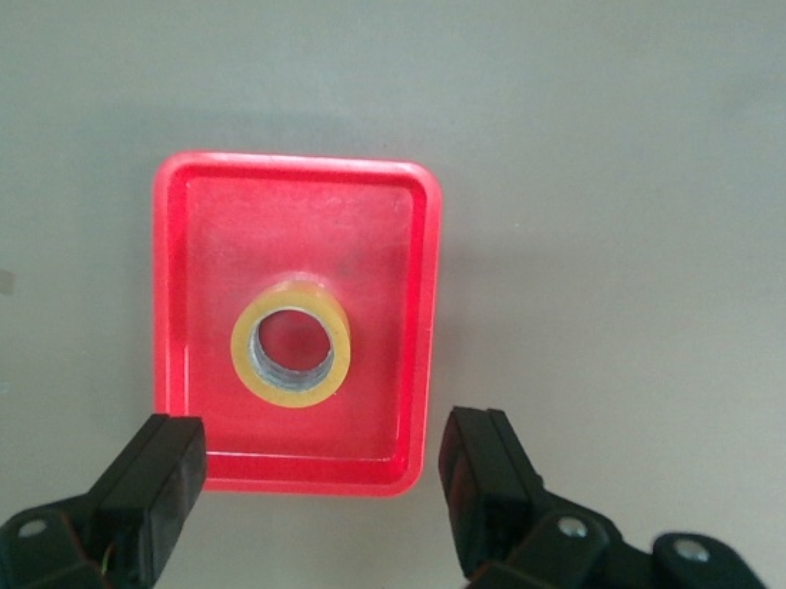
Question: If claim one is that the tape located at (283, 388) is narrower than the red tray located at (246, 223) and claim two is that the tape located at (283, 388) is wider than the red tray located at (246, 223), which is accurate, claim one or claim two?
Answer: claim one

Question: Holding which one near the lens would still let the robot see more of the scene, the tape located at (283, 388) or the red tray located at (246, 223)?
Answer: the tape

